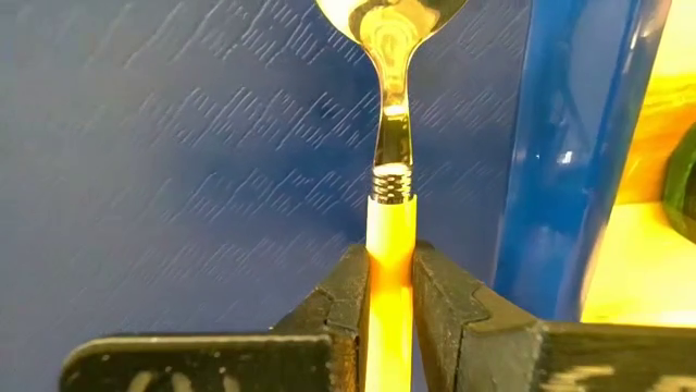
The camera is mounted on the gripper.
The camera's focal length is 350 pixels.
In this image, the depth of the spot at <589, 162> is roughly ten centimetres.
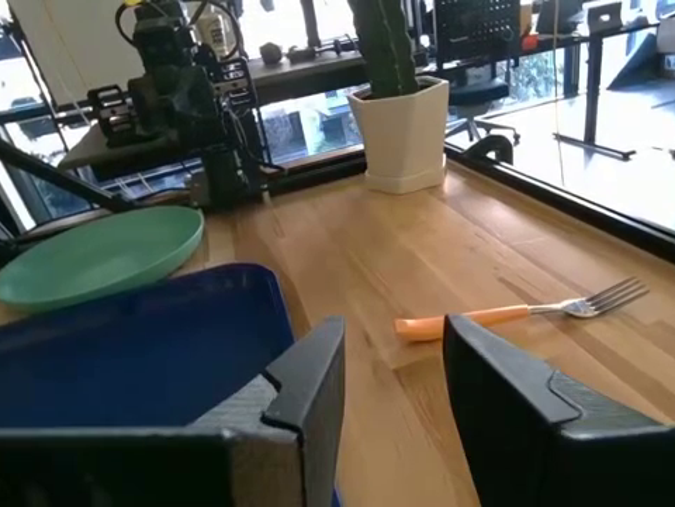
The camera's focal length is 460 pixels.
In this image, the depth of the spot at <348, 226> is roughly sixty-one centimetres.
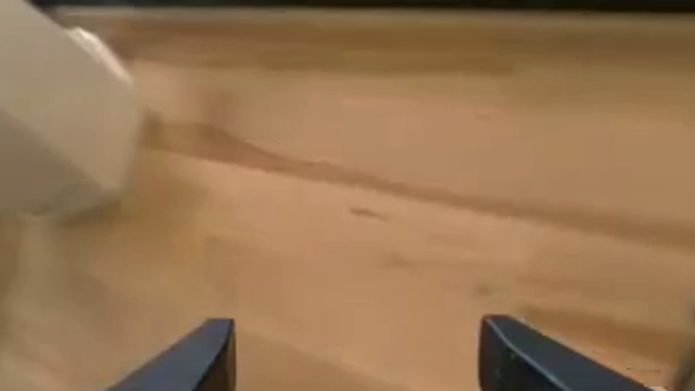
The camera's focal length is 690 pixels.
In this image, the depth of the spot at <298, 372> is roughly thirty-five centimetres.
